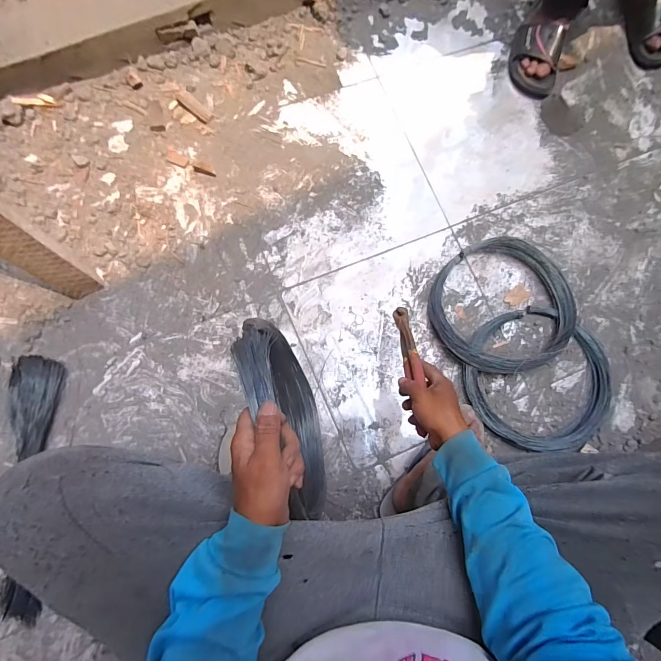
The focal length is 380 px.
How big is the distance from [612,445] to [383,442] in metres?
0.47

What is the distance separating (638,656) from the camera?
59.0cm

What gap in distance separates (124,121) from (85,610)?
2.962ft

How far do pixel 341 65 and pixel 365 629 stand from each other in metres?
1.05

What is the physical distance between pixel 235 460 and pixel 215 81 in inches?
34.16

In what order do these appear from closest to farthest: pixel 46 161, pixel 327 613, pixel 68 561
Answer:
pixel 68 561 → pixel 327 613 → pixel 46 161

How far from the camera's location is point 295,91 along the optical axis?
2.969 feet

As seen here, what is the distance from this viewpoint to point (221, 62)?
0.92 meters

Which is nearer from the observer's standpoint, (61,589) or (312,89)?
(61,589)

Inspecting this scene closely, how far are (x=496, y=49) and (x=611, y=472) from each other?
38.00 inches

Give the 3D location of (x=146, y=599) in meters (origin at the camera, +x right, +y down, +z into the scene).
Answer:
(-0.159, 0.239, 0.330)

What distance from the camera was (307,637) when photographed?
37.6 centimetres

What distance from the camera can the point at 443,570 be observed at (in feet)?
1.30

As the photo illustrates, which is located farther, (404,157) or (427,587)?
(404,157)

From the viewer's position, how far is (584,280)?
0.77m

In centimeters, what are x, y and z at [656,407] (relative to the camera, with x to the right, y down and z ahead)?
(68.8, 16.4, 70.2)

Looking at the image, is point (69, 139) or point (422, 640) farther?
point (69, 139)

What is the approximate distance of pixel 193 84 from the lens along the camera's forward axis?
0.91 m

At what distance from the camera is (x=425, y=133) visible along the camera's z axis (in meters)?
0.87

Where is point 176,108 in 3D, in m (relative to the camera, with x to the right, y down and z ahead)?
(-0.312, -0.458, 0.898)

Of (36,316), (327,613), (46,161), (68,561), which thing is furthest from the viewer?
(46,161)

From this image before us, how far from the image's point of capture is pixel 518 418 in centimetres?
71.6

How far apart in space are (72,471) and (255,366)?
0.579 ft
